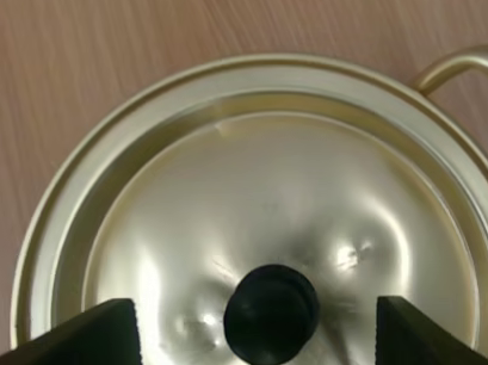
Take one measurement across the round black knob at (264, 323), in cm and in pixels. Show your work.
Real size ~ 3.0 cm
Endpoints: (237, 357), (303, 275)
Apparent size = sqrt((303 - 237)**2 + (357 - 275)**2) = 105 px
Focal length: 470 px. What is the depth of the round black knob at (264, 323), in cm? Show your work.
Distance from the camera = focal length * real size / apparent size = 470 * 3.0 / 105 = 13.4 cm
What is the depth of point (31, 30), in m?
0.232
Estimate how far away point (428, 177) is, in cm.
15.7
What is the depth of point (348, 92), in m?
0.157
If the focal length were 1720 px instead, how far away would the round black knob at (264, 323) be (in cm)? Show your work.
Distance from the camera = focal length * real size / apparent size = 1720 * 3.0 / 105 = 49.1 cm
